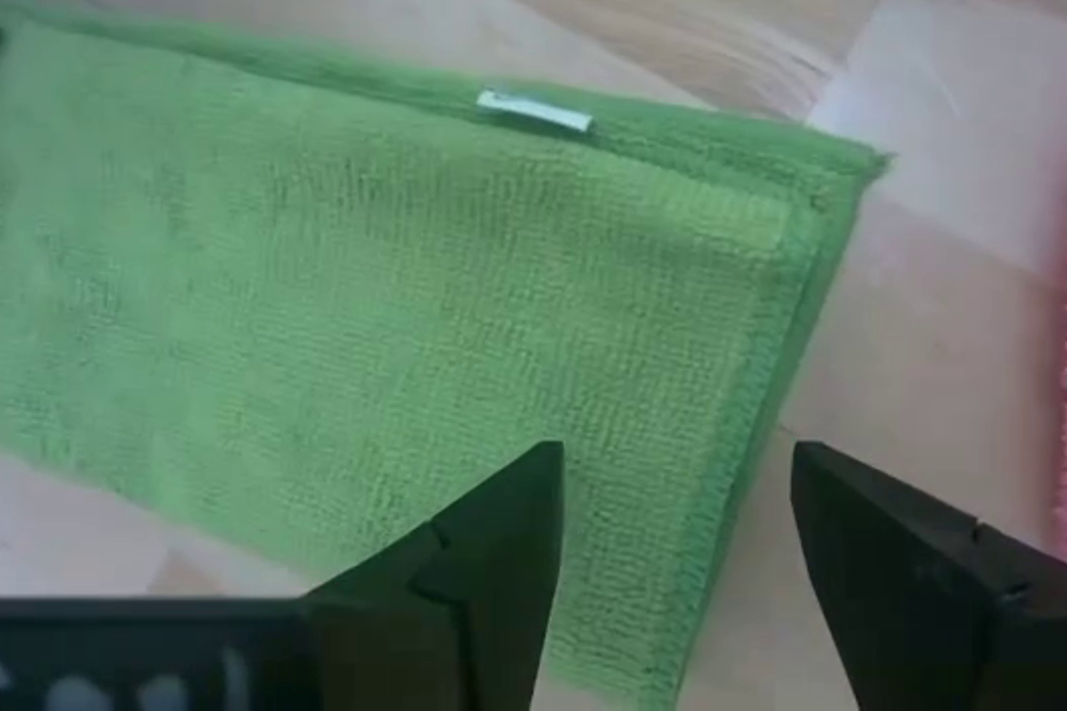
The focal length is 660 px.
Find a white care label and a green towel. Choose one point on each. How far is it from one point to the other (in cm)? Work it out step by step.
White care label: at (496, 99), depth ~ 12.9 cm
Green towel: at (335, 280), depth ~ 13.8 cm
Offset across the image ~ 5.0 cm
Depth offset = 13.8 - 12.9 = 0.9 cm
Distance = sqrt(offset across the image**2 + depth offset**2) = sqrt(5.0**2 + 0.9**2) = 5.1 cm
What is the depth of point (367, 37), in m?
0.137
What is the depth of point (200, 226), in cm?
14.5
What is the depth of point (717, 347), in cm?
11.8
